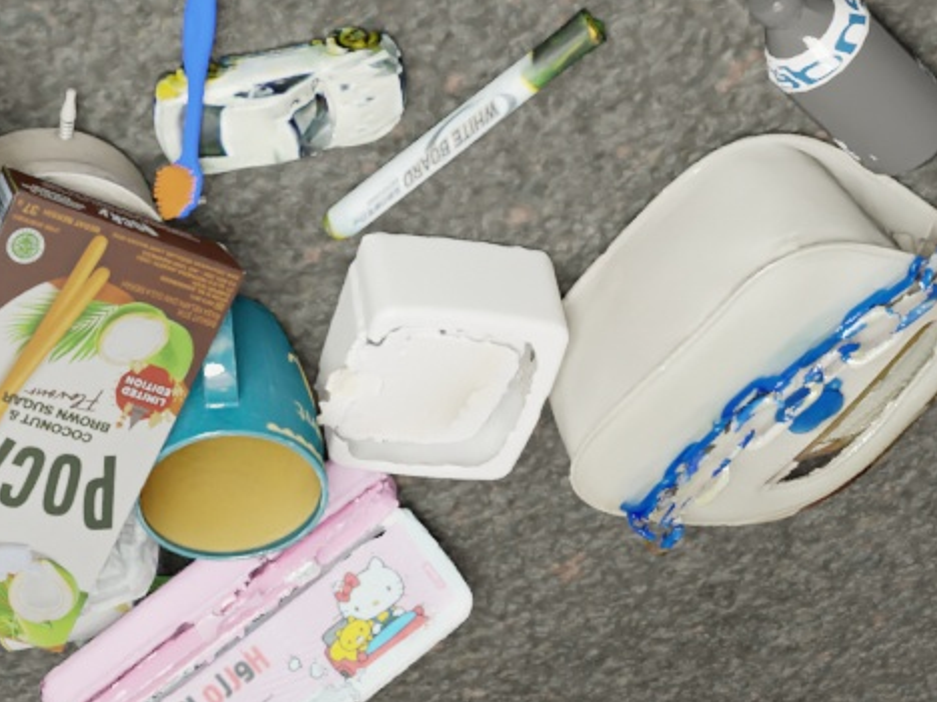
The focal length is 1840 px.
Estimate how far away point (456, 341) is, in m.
0.797
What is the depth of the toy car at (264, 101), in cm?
75.2
